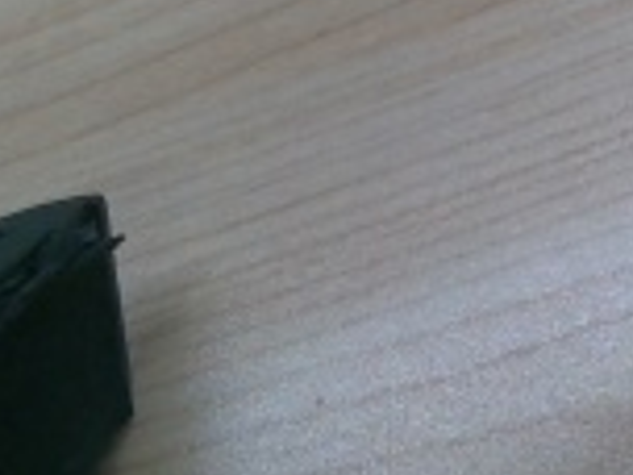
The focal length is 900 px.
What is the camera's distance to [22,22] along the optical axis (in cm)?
12.5

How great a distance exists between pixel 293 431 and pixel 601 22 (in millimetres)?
63

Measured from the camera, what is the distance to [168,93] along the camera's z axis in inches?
4.61

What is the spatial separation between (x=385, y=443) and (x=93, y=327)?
33 mm

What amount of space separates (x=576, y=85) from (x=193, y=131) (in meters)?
0.048

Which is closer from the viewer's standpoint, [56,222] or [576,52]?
[56,222]

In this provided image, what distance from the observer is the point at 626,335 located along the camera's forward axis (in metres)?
0.096

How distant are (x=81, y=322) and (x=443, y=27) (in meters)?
0.060

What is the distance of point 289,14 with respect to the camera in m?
0.119

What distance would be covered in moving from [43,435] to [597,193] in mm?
64

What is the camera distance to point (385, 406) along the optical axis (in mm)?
98

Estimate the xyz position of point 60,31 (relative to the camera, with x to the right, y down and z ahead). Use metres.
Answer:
(-0.033, -0.027, 0.123)

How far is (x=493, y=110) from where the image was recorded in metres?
0.109

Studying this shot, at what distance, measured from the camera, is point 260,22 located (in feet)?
0.391

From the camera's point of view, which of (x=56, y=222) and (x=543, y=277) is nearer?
(x=56, y=222)

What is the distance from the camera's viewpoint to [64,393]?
0.078 metres

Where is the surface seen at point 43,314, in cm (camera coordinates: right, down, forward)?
(-2.1, 0.6, 7.4)

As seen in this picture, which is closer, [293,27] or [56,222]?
[56,222]

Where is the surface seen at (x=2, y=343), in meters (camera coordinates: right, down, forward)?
(-0.022, 0.007, 0.070)

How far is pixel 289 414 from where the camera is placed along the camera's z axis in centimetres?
9.9
